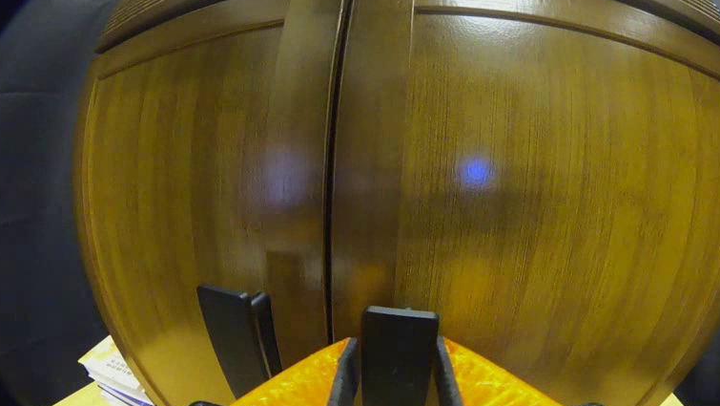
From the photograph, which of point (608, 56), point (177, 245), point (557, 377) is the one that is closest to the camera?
point (608, 56)

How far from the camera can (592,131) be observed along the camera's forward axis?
0.105 meters

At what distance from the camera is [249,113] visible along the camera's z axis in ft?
0.483

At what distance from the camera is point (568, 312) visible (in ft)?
0.387

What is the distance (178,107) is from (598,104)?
228 mm

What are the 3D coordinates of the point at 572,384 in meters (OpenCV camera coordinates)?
(0.123, 0.124, 0.120)

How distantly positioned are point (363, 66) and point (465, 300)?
132mm

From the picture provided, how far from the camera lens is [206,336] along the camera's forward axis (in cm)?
17.9

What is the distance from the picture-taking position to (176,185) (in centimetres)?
16.6

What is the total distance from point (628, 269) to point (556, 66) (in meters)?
0.119

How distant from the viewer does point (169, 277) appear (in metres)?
0.179

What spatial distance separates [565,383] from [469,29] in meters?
0.226

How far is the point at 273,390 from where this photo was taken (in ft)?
0.276

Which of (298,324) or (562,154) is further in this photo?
(298,324)

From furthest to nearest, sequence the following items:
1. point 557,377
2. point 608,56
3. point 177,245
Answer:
point 177,245 > point 557,377 > point 608,56

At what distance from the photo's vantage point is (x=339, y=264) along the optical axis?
143 mm

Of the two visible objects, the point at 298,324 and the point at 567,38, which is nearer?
the point at 567,38

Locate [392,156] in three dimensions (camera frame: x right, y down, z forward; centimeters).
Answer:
(1.4, -2.3, 13.1)

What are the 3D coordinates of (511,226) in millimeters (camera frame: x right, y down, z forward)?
(66, 12, 122)

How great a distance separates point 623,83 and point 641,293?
0.125 m

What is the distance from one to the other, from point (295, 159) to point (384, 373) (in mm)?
120

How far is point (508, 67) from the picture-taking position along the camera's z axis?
0.113 metres

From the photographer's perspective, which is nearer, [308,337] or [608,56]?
[608,56]
